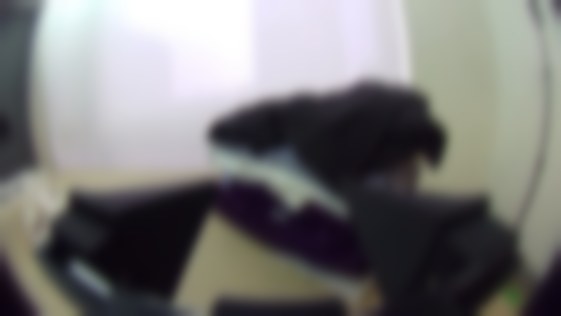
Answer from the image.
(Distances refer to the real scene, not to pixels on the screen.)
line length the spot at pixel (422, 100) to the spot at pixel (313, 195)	15.0 cm.
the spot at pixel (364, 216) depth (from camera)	7.9 cm.
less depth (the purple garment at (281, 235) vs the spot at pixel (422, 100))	The spot at pixel (422, 100).
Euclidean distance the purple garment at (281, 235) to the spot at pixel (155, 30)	76.3 cm.
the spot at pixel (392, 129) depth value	14.4 cm.
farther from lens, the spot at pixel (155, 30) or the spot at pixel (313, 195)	The spot at pixel (155, 30).
